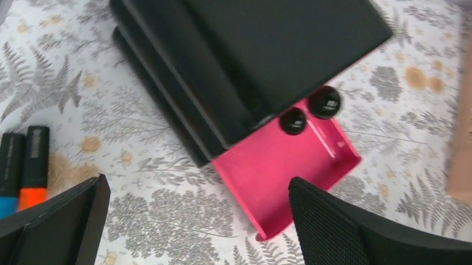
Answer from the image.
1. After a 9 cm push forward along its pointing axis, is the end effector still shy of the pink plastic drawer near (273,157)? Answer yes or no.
yes
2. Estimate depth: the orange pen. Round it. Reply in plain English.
The picture puts the orange pen at a depth of 34 cm.
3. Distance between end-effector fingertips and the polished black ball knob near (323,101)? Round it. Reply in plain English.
The polished black ball knob near (323,101) lies roughly 17 cm from the fingertips.
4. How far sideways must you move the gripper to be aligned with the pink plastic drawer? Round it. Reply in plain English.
Measured left/right from the fingertips, the pink plastic drawer sits 10 cm to the right.
